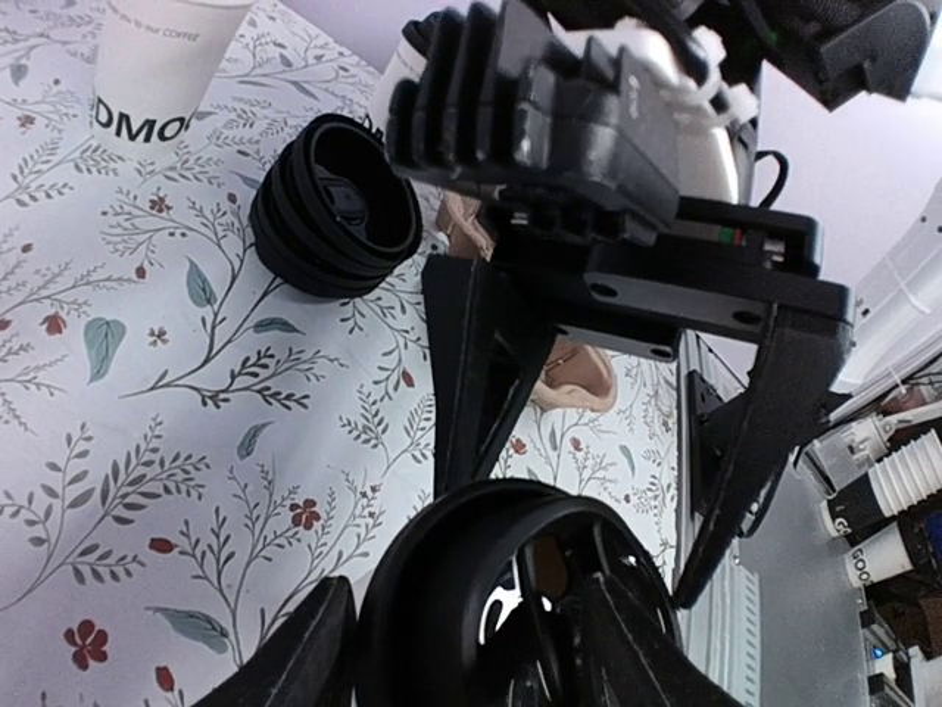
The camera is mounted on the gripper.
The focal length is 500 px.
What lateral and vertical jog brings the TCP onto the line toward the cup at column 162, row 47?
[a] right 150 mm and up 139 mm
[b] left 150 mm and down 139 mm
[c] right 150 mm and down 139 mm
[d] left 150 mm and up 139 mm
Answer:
[d] left 150 mm and up 139 mm
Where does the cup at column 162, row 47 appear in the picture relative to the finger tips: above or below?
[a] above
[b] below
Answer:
[a] above
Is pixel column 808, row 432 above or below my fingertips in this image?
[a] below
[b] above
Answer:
[b] above
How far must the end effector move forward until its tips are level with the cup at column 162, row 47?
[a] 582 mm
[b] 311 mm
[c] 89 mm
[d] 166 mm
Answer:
[d] 166 mm
